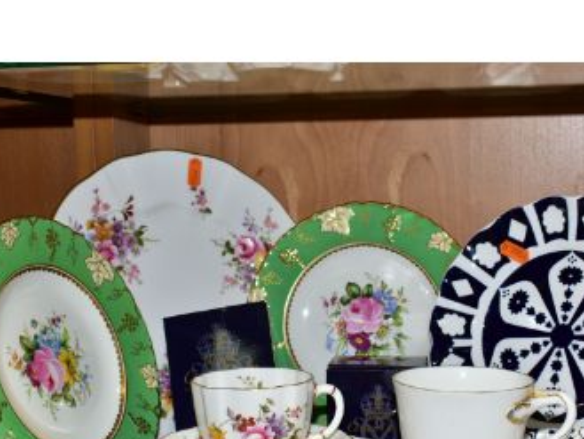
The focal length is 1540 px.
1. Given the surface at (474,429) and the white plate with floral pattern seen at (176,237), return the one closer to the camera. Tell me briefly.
It looks like the surface at (474,429) is nearer.
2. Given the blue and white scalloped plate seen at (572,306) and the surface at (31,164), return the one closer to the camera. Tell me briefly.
It looks like the blue and white scalloped plate seen at (572,306) is nearer.
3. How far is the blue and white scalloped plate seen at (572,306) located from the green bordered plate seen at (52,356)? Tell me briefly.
approx 0.42 m
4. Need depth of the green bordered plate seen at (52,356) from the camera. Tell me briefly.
The depth is 1.21 m.
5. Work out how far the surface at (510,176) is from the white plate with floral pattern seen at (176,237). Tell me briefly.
It comes to 0.30 m.
